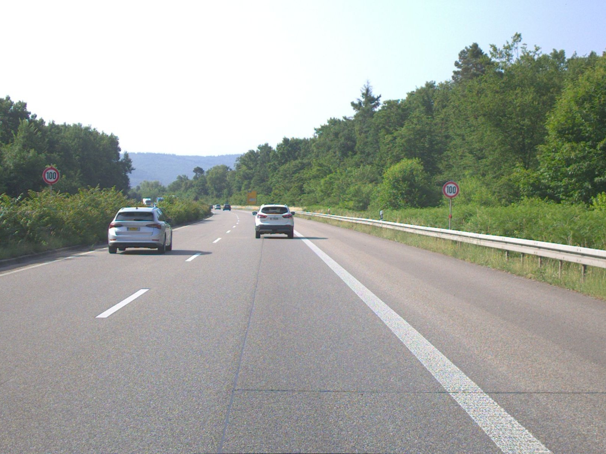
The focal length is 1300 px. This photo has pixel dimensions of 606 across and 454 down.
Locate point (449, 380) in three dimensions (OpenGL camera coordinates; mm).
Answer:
(1296, -1353, -11550)

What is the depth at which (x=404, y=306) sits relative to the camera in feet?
64.8

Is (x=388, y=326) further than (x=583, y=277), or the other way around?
(x=583, y=277)

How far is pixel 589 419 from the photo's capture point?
9.57m

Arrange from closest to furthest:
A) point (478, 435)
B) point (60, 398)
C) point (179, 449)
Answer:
point (179, 449) → point (478, 435) → point (60, 398)

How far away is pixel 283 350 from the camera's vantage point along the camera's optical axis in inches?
540

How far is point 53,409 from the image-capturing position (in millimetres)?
9706

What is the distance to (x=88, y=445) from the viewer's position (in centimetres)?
825

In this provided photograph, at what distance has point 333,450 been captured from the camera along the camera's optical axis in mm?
8187

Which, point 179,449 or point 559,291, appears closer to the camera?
point 179,449

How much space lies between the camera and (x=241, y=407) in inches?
389

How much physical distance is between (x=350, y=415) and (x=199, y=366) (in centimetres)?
303

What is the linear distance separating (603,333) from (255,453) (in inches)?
346

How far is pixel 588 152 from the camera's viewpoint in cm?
5366

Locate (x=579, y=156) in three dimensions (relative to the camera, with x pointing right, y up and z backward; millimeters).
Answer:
(11602, 2942, -54547)

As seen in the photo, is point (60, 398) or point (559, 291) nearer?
point (60, 398)

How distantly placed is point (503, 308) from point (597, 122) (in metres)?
36.5

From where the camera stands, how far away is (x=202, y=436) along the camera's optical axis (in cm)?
866

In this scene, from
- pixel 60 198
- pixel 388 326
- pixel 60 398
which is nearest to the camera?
pixel 60 398

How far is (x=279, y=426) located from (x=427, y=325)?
779 centimetres

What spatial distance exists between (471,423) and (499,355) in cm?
421

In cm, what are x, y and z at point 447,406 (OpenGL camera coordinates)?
(112, -138, -1008)

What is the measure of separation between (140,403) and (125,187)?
57.5 metres
